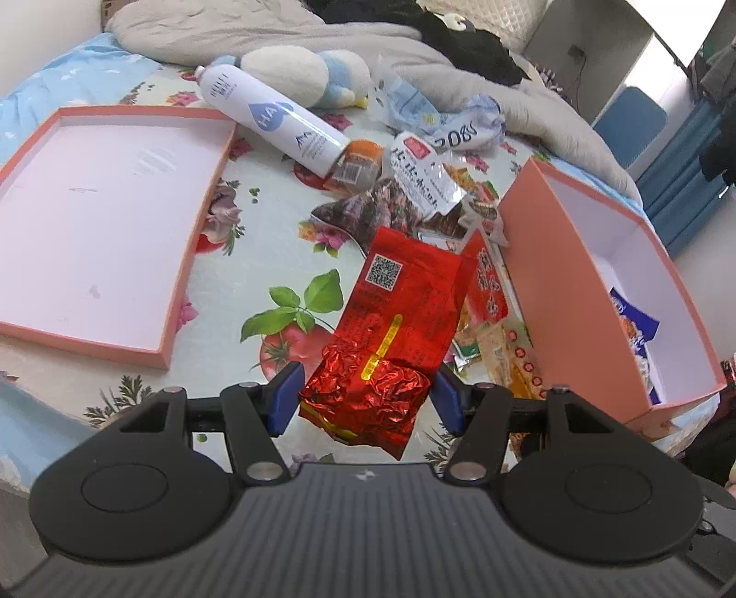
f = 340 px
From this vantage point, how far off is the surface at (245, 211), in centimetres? 34.0 centimetres
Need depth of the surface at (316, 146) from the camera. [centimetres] 36.2 centimetres
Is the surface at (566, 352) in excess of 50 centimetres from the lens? no
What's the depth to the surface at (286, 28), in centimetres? 53.4 centimetres
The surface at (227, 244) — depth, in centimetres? 30.8 centimetres
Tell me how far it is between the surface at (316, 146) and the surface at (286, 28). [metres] 0.417 metres
